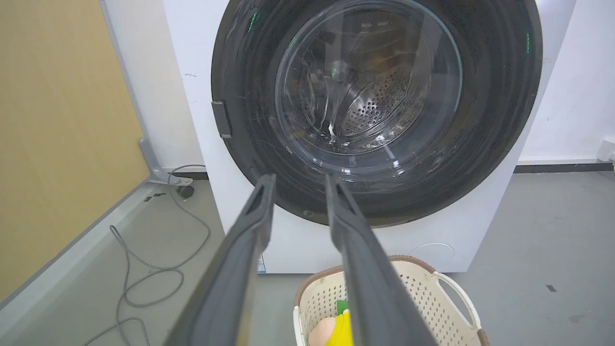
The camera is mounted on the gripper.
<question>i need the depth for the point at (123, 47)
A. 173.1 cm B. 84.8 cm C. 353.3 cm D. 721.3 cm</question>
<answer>B.</answer>
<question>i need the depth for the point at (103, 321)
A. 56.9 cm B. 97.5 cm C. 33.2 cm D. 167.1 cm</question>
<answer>A.</answer>
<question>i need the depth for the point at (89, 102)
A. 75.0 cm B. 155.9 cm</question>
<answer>A.</answer>
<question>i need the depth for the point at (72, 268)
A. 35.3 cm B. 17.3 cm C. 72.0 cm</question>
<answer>C.</answer>
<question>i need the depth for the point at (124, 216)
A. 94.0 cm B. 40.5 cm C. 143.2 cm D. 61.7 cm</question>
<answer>A.</answer>
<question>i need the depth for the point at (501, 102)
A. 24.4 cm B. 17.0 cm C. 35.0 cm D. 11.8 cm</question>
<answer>C.</answer>
